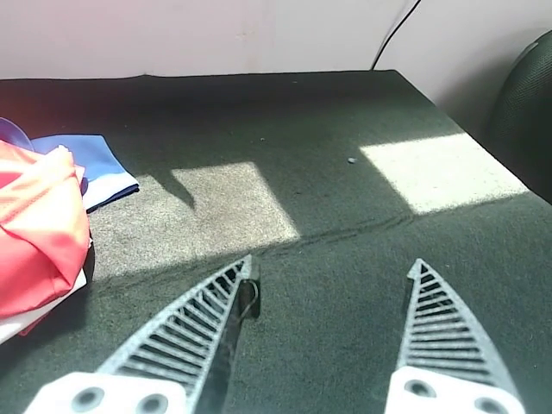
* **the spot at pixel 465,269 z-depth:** 374 millimeters.
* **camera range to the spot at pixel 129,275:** 311 millimeters.
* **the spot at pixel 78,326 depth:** 276 millimeters.
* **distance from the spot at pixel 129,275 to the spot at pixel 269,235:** 126 millimeters.
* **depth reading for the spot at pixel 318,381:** 277 millimeters.
